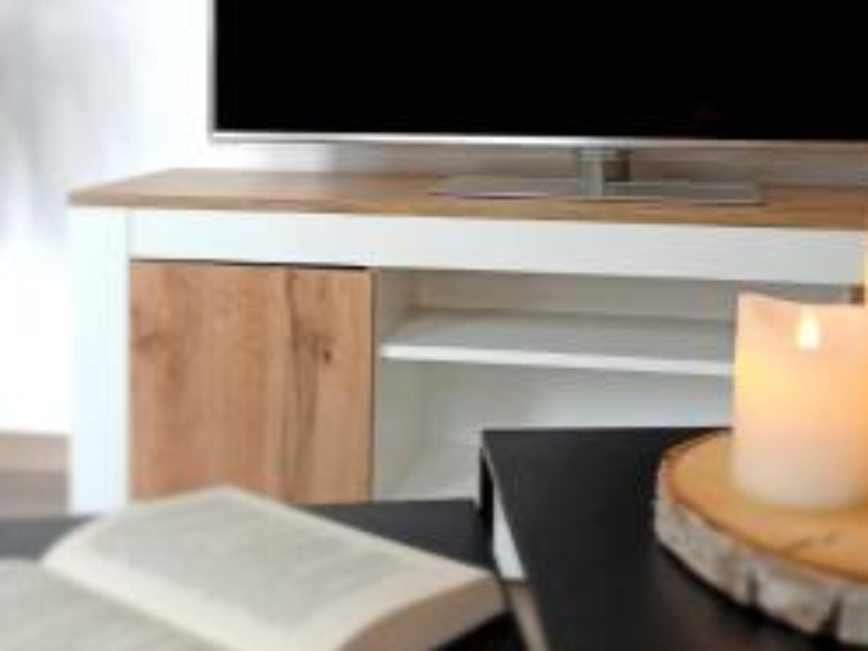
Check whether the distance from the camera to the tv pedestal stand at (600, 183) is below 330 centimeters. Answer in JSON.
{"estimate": true}

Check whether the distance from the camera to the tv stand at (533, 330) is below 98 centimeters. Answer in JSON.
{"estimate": false}

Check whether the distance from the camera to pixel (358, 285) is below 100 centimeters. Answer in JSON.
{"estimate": false}

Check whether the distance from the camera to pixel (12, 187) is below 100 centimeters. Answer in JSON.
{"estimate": false}

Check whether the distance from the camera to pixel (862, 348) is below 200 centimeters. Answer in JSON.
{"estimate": true}

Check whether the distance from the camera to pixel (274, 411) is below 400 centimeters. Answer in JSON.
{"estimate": true}

